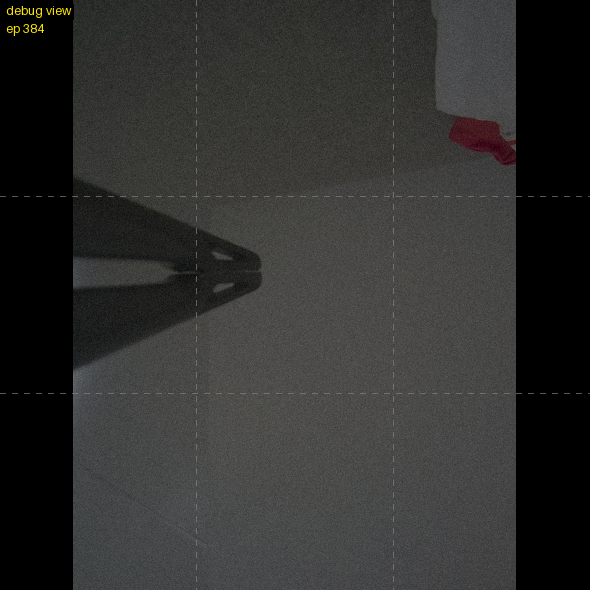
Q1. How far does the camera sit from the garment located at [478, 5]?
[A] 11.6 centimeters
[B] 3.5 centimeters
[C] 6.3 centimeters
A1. [A]

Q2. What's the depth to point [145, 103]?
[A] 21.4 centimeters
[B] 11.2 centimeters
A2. [A]

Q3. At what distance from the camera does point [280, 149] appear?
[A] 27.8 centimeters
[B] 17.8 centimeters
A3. [A]

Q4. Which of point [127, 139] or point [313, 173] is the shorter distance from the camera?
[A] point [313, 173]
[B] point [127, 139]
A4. [B]

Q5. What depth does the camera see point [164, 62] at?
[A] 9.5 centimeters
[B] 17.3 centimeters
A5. [B]

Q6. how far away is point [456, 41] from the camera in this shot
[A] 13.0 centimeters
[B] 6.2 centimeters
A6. [A]

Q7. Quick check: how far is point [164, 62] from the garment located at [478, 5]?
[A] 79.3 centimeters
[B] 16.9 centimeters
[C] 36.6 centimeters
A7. [B]

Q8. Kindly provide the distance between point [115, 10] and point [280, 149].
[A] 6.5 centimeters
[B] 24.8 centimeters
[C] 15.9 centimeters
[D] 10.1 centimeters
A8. [C]

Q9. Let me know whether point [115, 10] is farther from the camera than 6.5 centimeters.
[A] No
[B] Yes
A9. [B]

